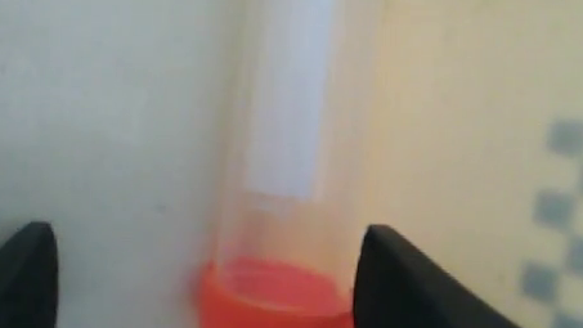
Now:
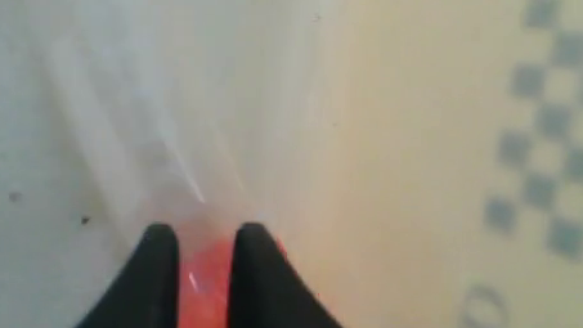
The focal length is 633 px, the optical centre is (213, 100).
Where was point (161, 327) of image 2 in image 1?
on the gripper
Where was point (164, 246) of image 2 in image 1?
on the gripper
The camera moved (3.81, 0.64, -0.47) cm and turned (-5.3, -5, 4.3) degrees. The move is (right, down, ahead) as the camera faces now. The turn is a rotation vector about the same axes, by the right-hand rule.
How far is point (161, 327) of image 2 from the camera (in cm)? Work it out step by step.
Same point in image 1: it moves with the camera, so can't triangulate
Depth ≈ 8.3 cm
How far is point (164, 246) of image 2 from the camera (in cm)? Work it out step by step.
Same point in image 1: it moves with the camera, so can't triangulate
Depth ≈ 10.5 cm
